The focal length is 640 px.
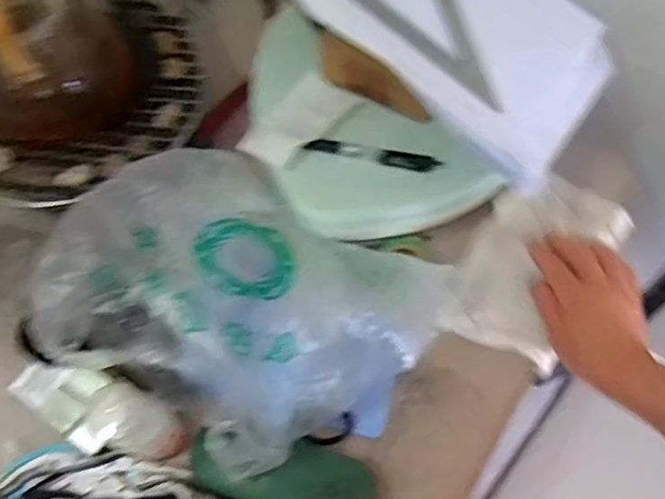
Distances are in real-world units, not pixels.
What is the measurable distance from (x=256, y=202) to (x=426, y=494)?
30.1 centimetres

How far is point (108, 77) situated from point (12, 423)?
1.068ft

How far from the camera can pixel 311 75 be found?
611 millimetres

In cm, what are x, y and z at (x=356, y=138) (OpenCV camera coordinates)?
(2.2, -10.0, 58.4)

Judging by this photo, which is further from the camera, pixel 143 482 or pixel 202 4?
pixel 202 4

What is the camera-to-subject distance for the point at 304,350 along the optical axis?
0.484 m

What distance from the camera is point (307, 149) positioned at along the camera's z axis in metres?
0.581

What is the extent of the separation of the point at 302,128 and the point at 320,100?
33 mm

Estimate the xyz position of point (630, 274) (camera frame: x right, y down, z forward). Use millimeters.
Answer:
(281, 24, 591)

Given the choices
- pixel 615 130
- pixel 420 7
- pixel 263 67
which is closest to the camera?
pixel 420 7

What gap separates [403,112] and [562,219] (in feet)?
0.657

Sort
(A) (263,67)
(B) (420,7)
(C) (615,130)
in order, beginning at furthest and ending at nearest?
1. (C) (615,130)
2. (A) (263,67)
3. (B) (420,7)

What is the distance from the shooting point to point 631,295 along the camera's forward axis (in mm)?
582

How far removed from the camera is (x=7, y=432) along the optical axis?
587mm

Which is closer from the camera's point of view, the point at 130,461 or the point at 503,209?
the point at 130,461

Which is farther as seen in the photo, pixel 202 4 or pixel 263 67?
pixel 202 4

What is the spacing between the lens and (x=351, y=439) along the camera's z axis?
576 millimetres

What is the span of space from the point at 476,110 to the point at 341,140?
0.424ft

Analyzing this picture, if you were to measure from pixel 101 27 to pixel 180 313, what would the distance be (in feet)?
0.968

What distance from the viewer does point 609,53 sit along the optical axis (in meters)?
0.603

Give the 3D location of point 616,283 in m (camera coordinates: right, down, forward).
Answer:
(0.264, 0.032, 0.583)

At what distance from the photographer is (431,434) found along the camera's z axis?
23.14 inches

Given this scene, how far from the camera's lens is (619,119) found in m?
0.746
